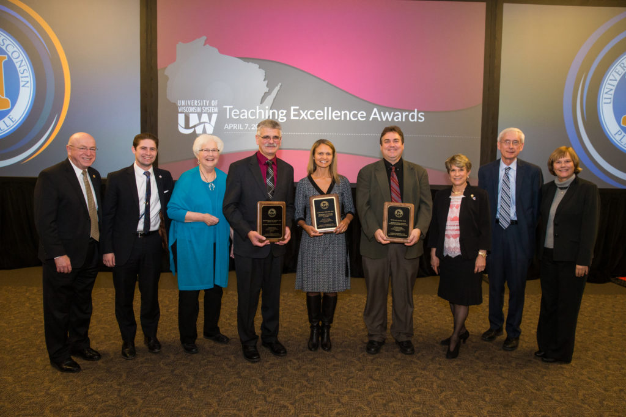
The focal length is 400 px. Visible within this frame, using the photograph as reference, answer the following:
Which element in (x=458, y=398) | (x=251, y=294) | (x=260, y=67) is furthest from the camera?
(x=260, y=67)

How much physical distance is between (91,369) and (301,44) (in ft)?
15.2

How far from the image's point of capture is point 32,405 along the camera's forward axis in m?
2.47

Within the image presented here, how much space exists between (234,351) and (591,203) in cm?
304

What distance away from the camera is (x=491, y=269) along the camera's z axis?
11.9ft

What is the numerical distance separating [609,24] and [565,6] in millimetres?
757

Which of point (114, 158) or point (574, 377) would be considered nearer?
point (574, 377)

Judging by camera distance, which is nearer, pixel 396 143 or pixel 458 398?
pixel 458 398

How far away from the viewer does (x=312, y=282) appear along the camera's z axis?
3.22 metres

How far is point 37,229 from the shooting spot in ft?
8.99

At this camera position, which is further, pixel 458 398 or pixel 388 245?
pixel 388 245

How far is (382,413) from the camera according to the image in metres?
2.44

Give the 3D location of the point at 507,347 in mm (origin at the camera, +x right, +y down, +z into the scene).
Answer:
(1665, 1196, 3422)

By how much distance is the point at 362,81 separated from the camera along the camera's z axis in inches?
224

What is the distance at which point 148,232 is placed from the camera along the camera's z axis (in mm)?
3131

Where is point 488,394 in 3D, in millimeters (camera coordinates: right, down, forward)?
(1179, 1250, 2684)

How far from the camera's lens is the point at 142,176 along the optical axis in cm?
313

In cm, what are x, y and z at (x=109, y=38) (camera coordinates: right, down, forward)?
(-287, -240, 564)

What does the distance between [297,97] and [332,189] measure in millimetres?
2845

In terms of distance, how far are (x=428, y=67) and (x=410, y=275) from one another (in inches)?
142

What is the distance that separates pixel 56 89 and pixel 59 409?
4864 mm

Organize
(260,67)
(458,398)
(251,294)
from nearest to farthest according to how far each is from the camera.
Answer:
(458,398) → (251,294) → (260,67)

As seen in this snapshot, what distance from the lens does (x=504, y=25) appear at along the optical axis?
18.7 feet
